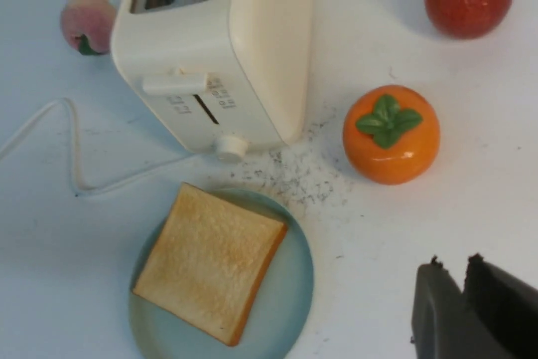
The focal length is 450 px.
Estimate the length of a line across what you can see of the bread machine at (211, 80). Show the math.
Real span: about 17.1 cm
Opposite edges: (125, 80), (307, 80)
Span in pixels = 307 - 125 = 182 px
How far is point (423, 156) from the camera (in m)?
0.365
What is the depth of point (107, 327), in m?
0.452
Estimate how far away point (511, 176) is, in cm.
37.7
